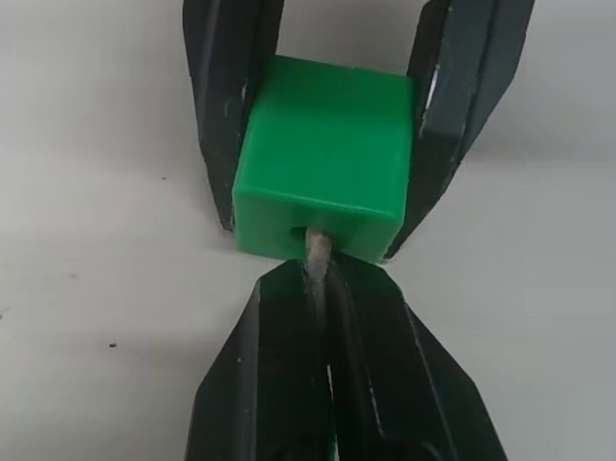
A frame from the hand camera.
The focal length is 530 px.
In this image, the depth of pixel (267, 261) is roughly 10.7 cm.
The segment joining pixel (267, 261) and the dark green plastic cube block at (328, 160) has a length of 2.8 cm.
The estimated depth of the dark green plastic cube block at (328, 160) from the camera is 8.8 cm.
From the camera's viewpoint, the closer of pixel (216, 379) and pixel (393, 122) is pixel (216, 379).
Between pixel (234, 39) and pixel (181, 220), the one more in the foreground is pixel (234, 39).
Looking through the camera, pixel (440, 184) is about 9.7 cm away.
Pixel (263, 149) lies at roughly 8.8 cm from the camera.
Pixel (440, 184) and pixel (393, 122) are 1.4 cm apart.
